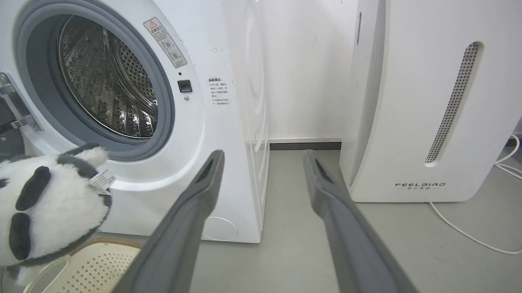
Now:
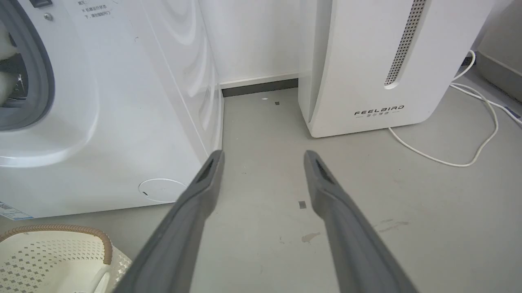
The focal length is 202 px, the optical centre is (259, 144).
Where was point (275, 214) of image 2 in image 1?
[312, 270]
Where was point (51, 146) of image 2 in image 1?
[146, 176]
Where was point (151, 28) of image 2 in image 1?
[246, 110]
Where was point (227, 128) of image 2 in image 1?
[271, 179]
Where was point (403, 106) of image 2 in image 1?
[444, 183]
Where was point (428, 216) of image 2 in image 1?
out of view
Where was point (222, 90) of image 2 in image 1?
[270, 144]
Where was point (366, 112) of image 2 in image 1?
[407, 185]
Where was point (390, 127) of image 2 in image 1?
[432, 202]
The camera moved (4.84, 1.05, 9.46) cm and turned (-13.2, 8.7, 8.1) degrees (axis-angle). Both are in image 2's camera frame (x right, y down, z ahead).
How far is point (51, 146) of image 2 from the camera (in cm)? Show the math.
In image 1: (146, 176)
Lens distortion: too large to triangulate
Depth by eye ≈ 36.7 cm
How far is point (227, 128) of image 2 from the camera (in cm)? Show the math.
In image 1: (271, 179)
Lens distortion: small
Without the rotation = (271, 179) rotated by (13.2, -8.7, -8.1) degrees = (242, 132)
Disparity in x = 242 − 227 = 15 px
Pixels from centre = 242 − 259 = -17 px
Depth = (focal length × move right − pixels from centre × move ahead) ÷ disparity = (202 × 4.84 − (-17) × 9.46) ÷ 15 = (977.68 − (-160.82)) ÷ 15 = 1138.5 ÷ 15 = 75.9 cm
